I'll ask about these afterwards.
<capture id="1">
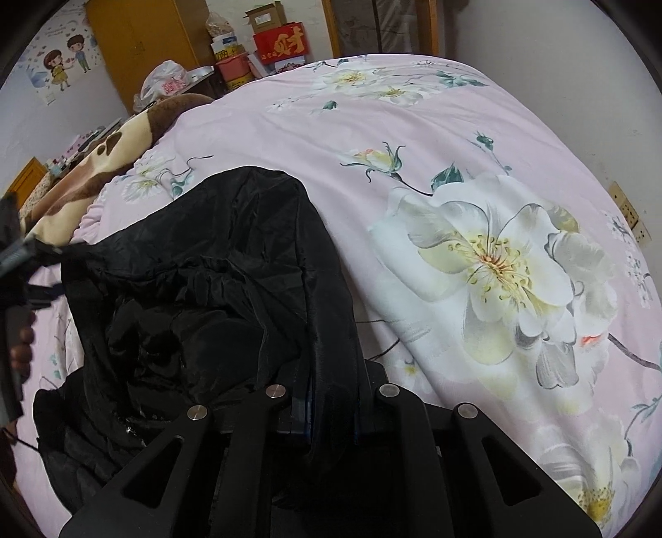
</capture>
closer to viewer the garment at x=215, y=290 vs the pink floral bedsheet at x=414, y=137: the garment
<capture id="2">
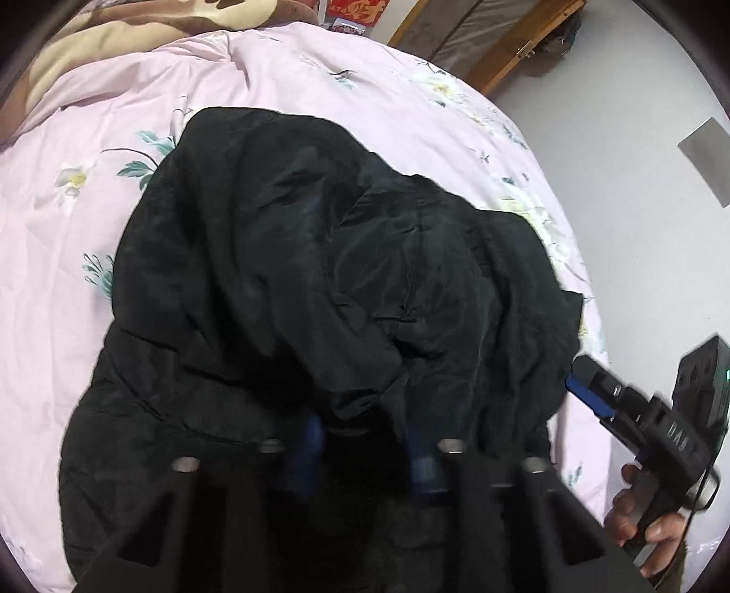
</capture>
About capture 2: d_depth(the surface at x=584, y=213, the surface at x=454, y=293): 0.817m
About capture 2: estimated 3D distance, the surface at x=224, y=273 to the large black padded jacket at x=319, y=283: 0.054m
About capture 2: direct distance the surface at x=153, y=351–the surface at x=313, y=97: 0.406m
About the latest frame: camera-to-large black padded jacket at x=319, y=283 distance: 0.145m
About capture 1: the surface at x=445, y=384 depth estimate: 0.132m
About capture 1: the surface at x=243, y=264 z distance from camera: 0.164m
